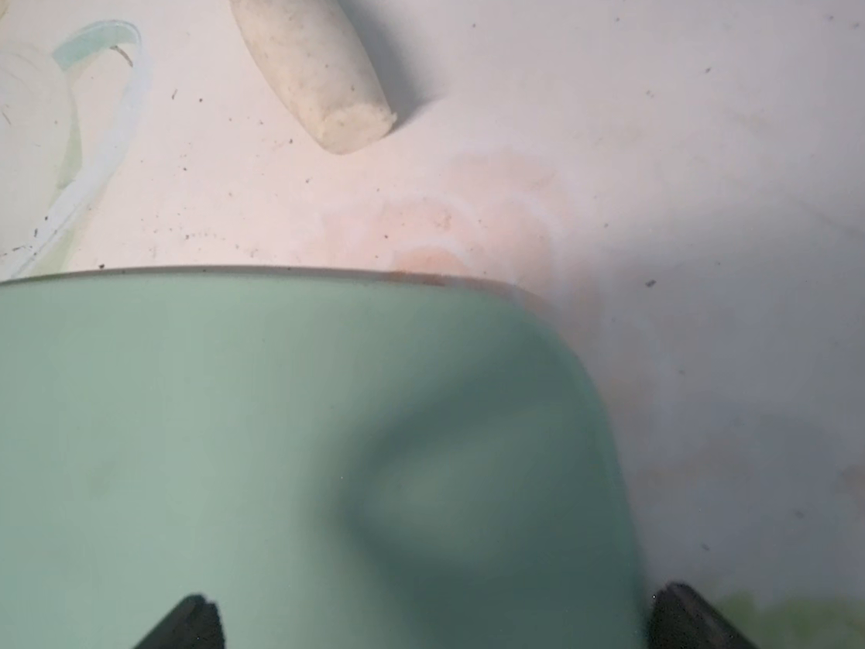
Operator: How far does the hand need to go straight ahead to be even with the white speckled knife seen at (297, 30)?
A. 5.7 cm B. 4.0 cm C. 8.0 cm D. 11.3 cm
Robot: C
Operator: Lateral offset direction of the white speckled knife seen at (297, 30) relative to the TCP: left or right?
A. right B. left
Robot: B
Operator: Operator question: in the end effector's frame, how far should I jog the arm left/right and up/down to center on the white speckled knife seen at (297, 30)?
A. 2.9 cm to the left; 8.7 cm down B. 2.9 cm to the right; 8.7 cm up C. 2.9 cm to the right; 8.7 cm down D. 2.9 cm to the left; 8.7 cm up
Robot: D
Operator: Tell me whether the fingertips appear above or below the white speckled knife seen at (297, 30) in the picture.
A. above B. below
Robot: B
